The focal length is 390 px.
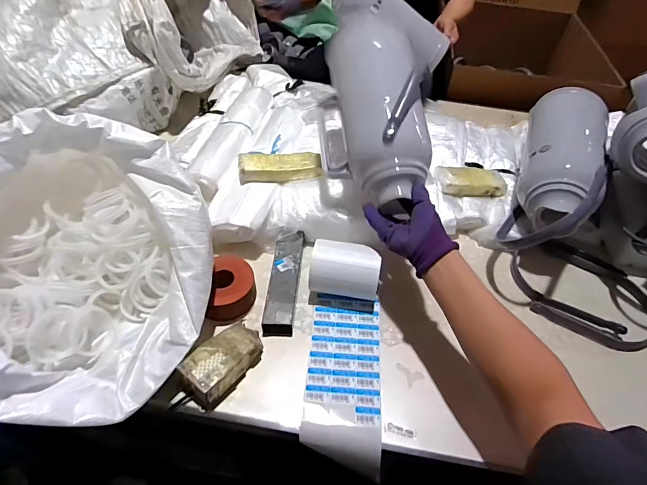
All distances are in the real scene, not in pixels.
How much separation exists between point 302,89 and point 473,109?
1.639 feet

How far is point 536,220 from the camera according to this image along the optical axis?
66.4 centimetres

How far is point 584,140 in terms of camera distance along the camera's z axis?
706mm

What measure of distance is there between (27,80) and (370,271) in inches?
29.69

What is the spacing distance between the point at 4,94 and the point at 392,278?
81.1 cm

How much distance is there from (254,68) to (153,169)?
667 millimetres

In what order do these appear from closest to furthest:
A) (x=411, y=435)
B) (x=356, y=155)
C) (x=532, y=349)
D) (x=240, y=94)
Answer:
(x=532, y=349)
(x=411, y=435)
(x=356, y=155)
(x=240, y=94)

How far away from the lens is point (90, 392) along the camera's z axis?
502 mm

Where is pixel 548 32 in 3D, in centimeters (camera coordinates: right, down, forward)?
(95.3, -88.9, 157.7)

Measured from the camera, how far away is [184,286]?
553 millimetres

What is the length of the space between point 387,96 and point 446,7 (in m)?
0.778

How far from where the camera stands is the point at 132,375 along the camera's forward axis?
51.9 centimetres

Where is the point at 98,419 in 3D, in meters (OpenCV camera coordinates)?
(-0.269, 0.213, 0.481)

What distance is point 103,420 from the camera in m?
0.483

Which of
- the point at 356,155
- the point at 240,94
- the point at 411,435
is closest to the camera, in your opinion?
the point at 411,435

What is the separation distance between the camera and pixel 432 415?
53.5cm

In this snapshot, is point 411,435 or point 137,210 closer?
point 411,435

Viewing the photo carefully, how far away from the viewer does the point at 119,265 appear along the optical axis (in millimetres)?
594

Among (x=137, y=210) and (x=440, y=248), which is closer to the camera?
(x=440, y=248)

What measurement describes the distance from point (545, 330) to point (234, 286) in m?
0.514

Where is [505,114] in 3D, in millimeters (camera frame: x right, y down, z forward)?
(527, -369, 1082)

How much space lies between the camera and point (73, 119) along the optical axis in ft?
1.797

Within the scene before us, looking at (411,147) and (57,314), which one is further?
(411,147)
